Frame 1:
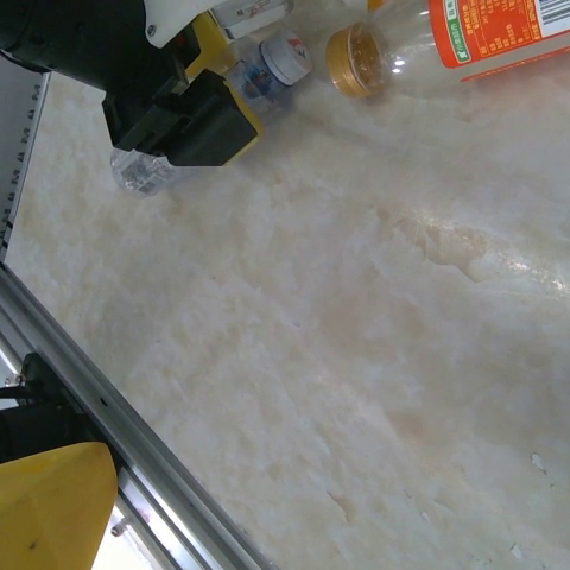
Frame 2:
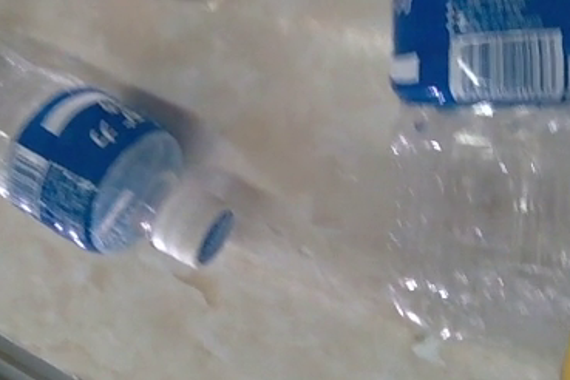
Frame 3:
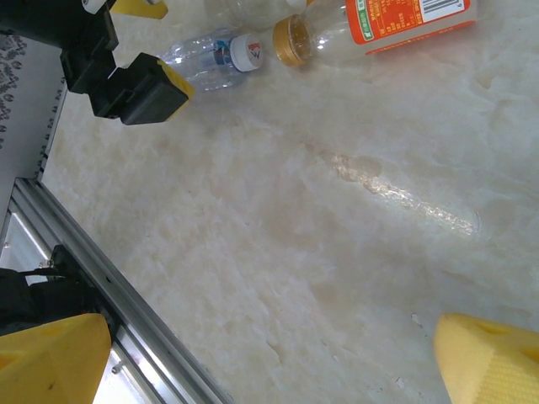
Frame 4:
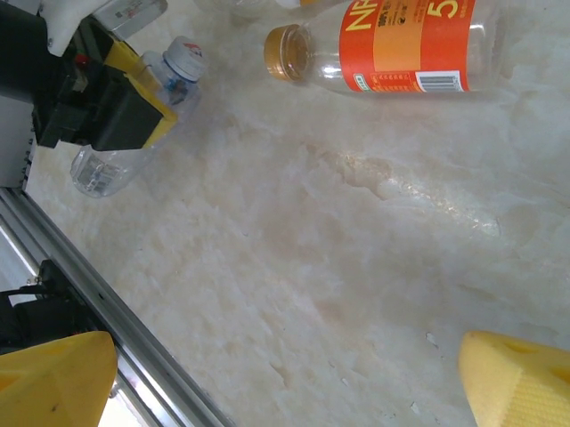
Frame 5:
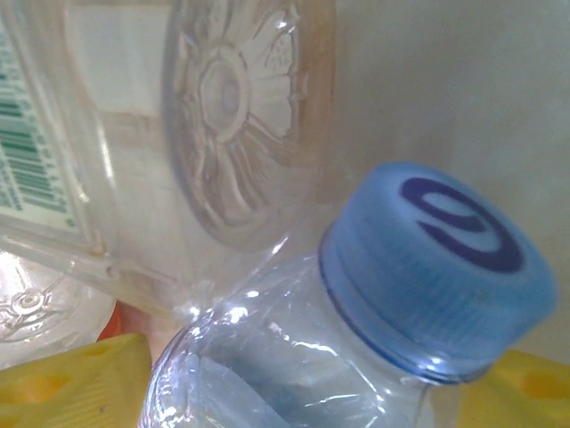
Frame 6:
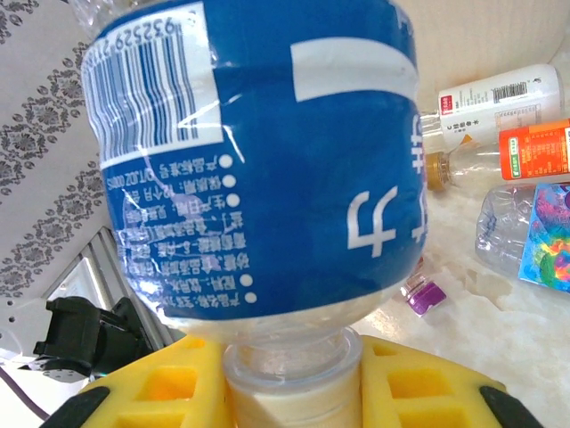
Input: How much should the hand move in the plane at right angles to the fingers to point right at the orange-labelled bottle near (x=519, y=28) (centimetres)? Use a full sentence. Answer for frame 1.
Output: In its own frame, the gripper should go toward the orange-labelled bottle near (x=519, y=28) by 8.2 centimetres to the right and 8.8 centimetres up.
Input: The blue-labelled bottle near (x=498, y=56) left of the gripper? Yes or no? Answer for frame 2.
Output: No.
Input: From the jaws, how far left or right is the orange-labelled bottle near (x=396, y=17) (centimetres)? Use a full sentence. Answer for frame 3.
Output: The lateral shift required before the jaws line up with the orange-labelled bottle near (x=396, y=17) is 8.6 centimetres to the right.
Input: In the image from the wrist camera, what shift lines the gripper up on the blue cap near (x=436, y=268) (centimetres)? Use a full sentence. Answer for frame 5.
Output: Lining the jaws up with the blue cap near (x=436, y=268) requires a translation of 2.8 centimetres to the right and 3.5 centimetres up.
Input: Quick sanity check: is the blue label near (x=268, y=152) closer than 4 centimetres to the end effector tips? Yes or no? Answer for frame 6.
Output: No.
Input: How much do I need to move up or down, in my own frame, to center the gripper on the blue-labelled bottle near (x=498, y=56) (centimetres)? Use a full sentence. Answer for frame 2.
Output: The up/down offset of the blue-labelled bottle near (x=498, y=56) from the tool axis, in the gripper's frame, is 1.7 centimetres up.
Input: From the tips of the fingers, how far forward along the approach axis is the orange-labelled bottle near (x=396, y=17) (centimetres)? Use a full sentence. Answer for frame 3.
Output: The gripper's remaining advance to be level with the orange-labelled bottle near (x=396, y=17) is 18.8 centimetres.
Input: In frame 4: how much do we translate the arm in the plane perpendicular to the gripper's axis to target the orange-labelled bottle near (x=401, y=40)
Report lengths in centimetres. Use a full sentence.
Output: To center the orange-labelled bottle near (x=401, y=40) on the tool axis, the gripper moves 6.6 centimetres to the right and 7.7 centimetres up.
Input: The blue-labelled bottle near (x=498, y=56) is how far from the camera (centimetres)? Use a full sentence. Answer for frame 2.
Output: Relative to the camera, the blue-labelled bottle near (x=498, y=56) sits at a depth of 16.6 centimetres.
